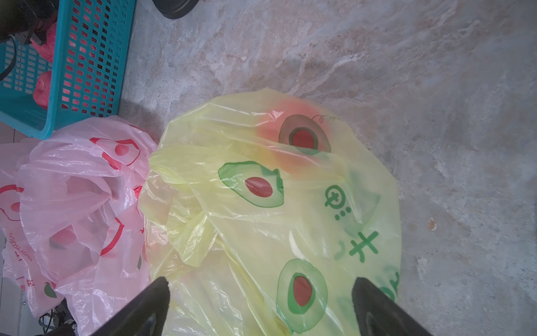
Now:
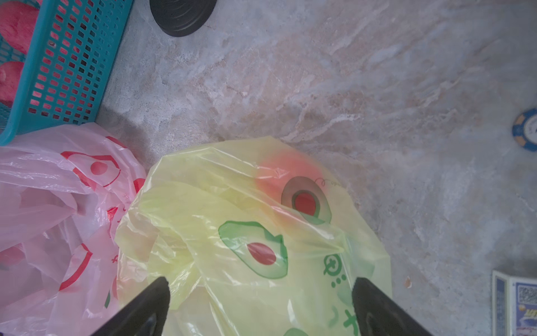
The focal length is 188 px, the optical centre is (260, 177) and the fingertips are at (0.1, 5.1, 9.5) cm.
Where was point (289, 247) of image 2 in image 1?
[285, 178]
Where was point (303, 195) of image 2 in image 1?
[301, 132]
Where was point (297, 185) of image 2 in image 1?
[293, 123]
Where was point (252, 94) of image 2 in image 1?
[251, 57]
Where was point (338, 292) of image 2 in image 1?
[343, 225]
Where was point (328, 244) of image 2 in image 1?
[327, 174]
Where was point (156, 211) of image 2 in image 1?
[163, 162]
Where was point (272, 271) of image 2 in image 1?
[269, 201]
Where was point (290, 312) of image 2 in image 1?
[292, 243]
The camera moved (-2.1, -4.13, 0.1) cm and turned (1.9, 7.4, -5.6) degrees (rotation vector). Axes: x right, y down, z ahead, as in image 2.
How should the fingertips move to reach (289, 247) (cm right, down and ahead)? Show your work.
Same point in image 1: (285, 178)
Lens distortion: small, but non-square pixels can throw off triangulation
Depth ≈ 13.7 cm
Right of the camera ≈ 2.1 cm
Down from the camera ≈ 4.7 cm
From the fingertips = (right, down, depth) − fingertips = (2.1, 4.7, 13.7) − (0.1, 5.1, 9.5) = (2.0, -0.4, 4.2) cm
Between the fingers? no
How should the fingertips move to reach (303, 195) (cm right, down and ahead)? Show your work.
Same point in image 1: (301, 132)
Lens distortion: small, but non-square pixels can throw off triangulation
Depth ≈ 16.1 cm
Right of the camera = (x − centre x) × depth / focal length = (303 − 260) × 16.1 / 188 = 3.7 cm
Down from the camera = (y − centre y) × depth / focal length = (195 − 177) × 16.1 / 188 = 1.5 cm
From the fingertips = (right, down, depth) − fingertips = (3.7, 1.5, 16.1) − (0.1, 5.1, 9.5) = (3.6, -3.6, 6.6) cm
Between the fingers? no
